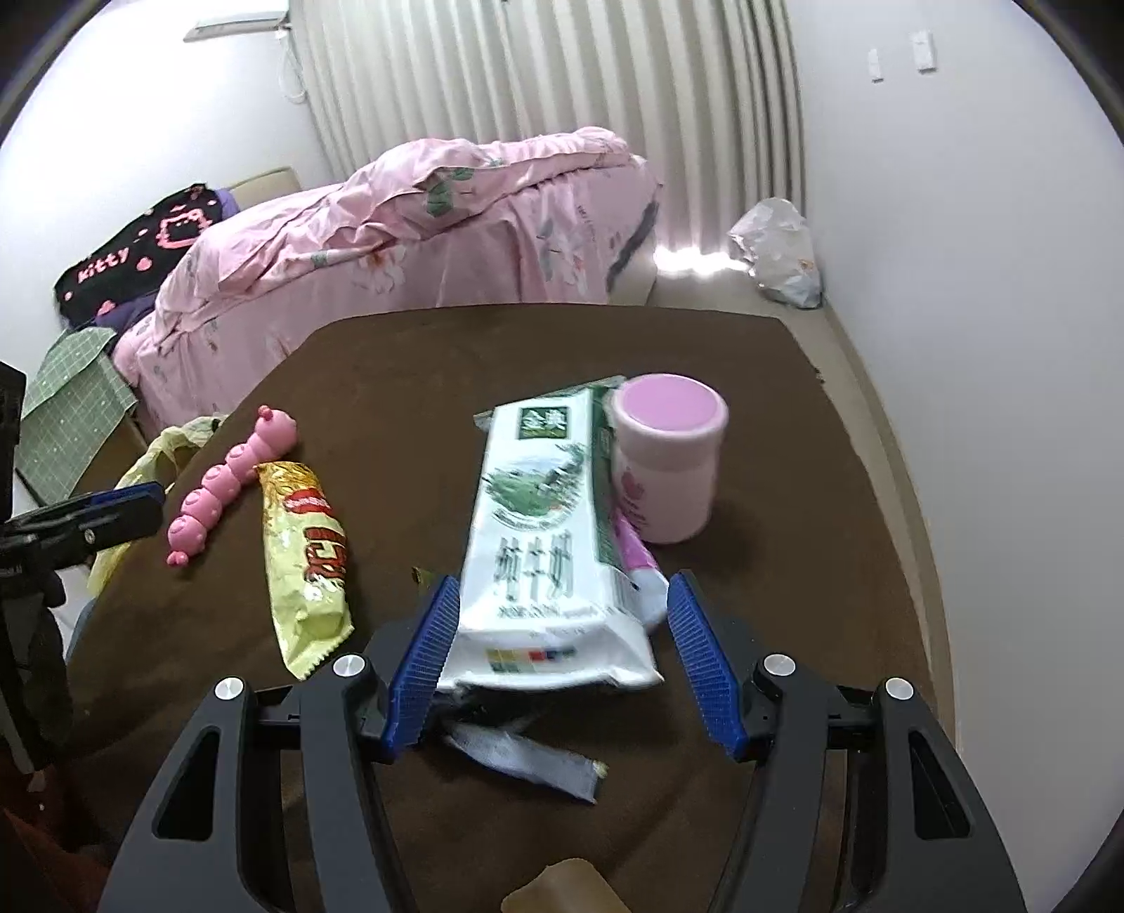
If a report wrongly lists one of the pink-lidded jar or the white plastic bag at (775,253) as the smaller, which one does it list?
the white plastic bag
From one position equally far from both, which of the pink-lidded jar or the white plastic bag at (775,253) would still fit entirely in the frame at a tighter zoom?
the pink-lidded jar
